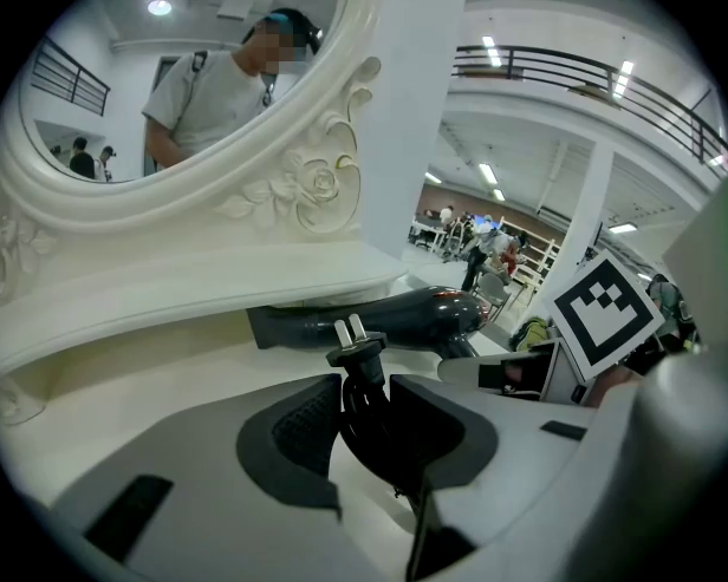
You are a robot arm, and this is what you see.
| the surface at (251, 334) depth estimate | 21 centimeters |
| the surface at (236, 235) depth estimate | 20 centimeters |
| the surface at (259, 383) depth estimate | 16 centimeters |
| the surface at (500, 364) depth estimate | 12 centimeters |
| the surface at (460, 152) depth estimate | 283 centimeters |
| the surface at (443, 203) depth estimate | 410 centimeters |
